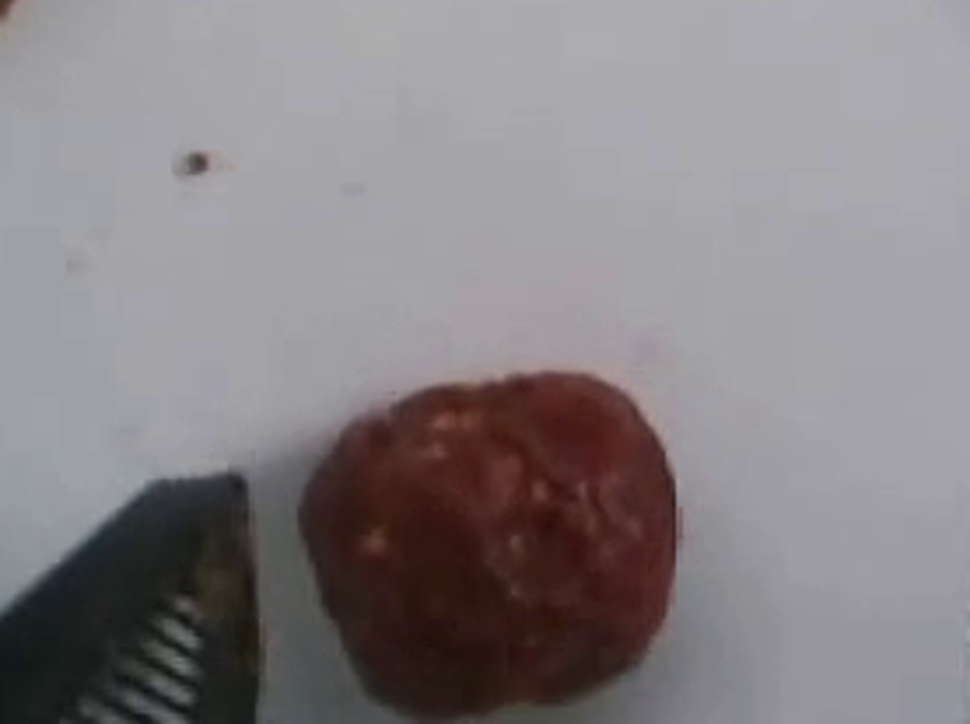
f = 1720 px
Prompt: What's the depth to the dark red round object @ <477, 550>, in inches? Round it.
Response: The range from the camera to the dark red round object @ <477, 550> is 5 inches.

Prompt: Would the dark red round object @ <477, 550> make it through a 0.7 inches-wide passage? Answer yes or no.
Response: No

